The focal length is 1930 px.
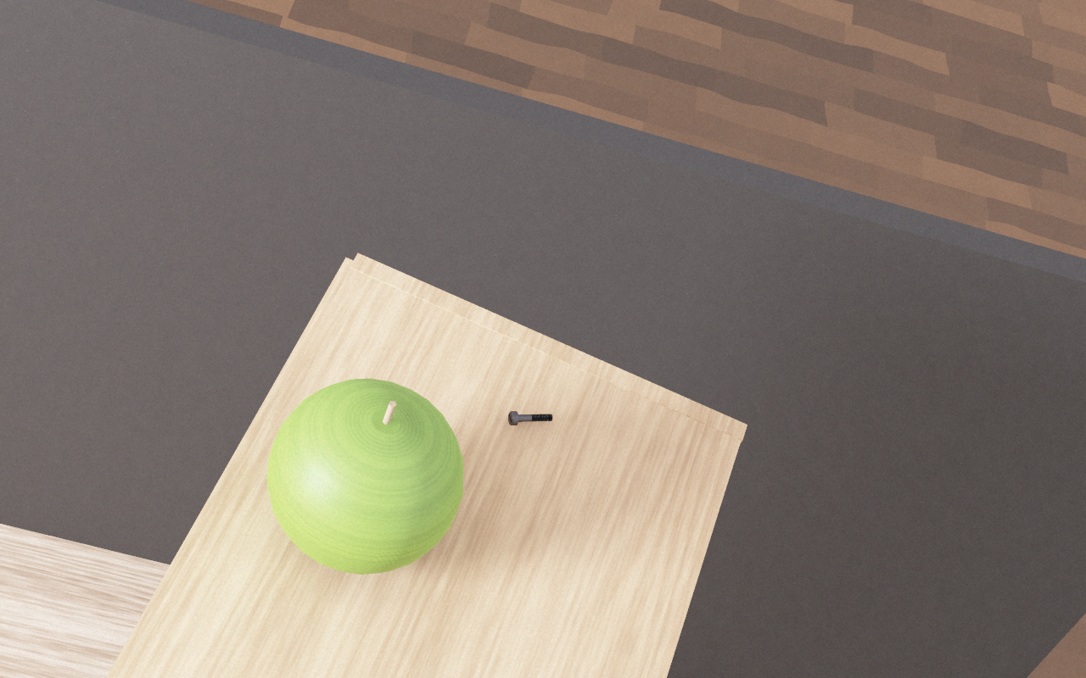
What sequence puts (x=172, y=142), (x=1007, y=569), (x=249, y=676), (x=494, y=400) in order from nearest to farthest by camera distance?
(x=249, y=676) → (x=494, y=400) → (x=172, y=142) → (x=1007, y=569)

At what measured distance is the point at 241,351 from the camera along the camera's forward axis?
1.20 metres

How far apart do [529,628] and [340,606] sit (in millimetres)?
70

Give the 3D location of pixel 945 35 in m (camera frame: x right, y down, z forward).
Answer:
(0.698, -0.528, 3.351)

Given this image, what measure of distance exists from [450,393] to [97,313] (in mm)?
480

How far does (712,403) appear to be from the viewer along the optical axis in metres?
1.19

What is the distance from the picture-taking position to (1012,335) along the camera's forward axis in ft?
3.68

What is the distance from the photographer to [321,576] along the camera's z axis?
693mm

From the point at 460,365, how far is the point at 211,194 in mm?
369

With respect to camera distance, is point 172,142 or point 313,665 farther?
point 172,142

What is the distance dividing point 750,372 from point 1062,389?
18.5 cm

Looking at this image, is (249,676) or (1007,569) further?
(1007,569)

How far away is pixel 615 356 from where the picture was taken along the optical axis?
1.17 meters

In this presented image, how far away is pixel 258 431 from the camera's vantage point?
72.6cm

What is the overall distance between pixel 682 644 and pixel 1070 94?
2.22 metres

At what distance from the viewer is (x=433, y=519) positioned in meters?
0.67

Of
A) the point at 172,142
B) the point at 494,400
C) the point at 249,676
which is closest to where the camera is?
the point at 249,676

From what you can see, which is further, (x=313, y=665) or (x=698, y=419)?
(x=698, y=419)

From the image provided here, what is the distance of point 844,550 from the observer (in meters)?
1.29

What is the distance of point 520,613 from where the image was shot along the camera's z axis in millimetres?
707

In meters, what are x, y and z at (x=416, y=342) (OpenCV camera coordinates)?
(-0.051, 0.002, 0.777)

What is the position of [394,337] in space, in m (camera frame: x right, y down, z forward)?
(-0.059, -0.001, 0.776)

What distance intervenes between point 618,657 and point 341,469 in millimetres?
132
